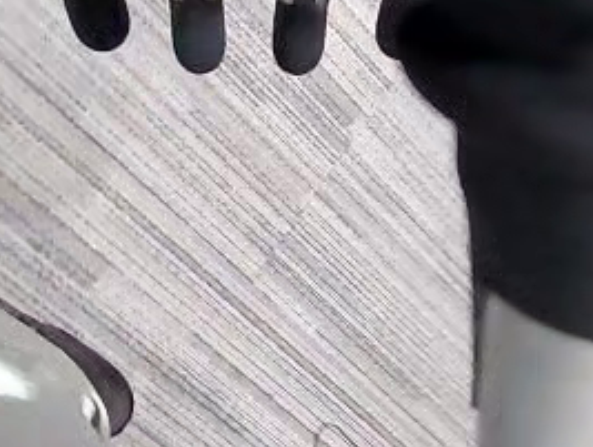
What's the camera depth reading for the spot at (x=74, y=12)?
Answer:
16.0 cm
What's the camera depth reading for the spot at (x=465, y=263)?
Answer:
74.8 cm
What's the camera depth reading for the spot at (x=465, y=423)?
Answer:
71.9 cm
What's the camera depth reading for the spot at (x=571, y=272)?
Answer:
6.8 cm
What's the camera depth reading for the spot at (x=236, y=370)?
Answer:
61.4 cm
